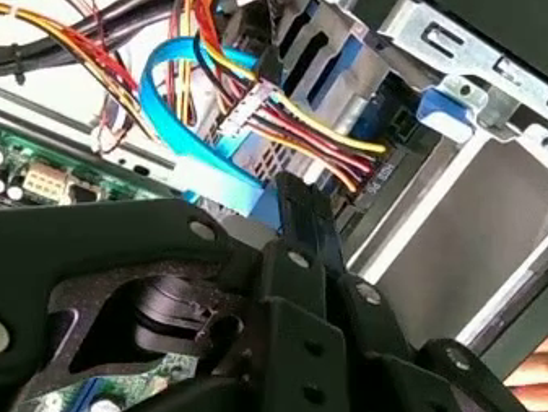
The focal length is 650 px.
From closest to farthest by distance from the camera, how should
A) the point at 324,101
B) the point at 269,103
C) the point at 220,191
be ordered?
1. the point at 220,191
2. the point at 269,103
3. the point at 324,101

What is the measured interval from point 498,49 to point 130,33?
0.147m

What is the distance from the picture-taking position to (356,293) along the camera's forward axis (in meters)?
0.127

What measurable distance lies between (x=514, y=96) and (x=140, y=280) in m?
0.128

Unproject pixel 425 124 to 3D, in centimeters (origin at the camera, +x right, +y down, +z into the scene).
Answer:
(4.4, -2.3, 19.2)

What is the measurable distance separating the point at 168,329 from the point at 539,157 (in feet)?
0.514

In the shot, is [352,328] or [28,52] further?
[28,52]

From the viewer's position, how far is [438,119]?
0.190 metres

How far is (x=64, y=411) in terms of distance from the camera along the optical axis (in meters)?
0.415

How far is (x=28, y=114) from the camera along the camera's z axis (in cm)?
32.3

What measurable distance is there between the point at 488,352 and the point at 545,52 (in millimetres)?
108

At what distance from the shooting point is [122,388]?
416mm

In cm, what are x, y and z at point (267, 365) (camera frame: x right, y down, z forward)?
(-0.1, 2.1, 8.4)

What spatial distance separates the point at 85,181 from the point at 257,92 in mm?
190

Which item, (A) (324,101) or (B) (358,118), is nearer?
(B) (358,118)

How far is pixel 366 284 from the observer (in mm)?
133

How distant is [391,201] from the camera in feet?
0.703

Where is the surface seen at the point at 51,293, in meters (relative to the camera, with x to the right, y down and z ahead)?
(-0.029, 0.012, 0.083)

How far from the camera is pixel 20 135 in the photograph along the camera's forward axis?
32.1cm

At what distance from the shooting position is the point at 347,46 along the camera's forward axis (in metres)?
0.230

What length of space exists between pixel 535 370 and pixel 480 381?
38.1 cm

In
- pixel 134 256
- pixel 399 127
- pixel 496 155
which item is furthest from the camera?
pixel 496 155

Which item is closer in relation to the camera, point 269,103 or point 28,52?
point 269,103
